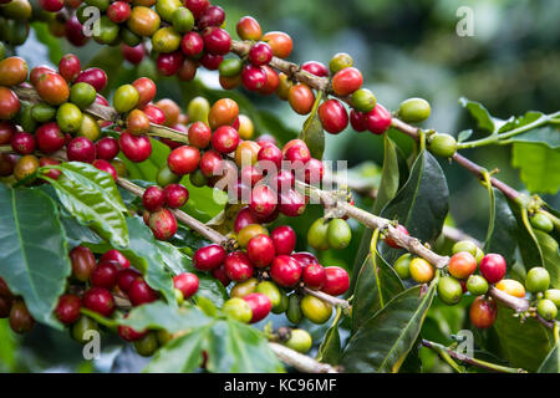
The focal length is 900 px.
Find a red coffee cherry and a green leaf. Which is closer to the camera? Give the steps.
Red coffee cherry: pixel (334, 116), depth ≈ 41.4 cm
Green leaf: pixel (388, 333), depth ≈ 36.2 cm
Depths: 36.2 < 41.4
Closer to the camera: green leaf
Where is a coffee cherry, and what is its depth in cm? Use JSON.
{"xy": [413, 110], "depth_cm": 42.6}
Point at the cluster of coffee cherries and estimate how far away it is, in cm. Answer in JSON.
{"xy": [270, 274], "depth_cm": 37.8}
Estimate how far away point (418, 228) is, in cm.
42.0
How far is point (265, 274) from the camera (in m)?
0.38
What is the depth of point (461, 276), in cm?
37.0
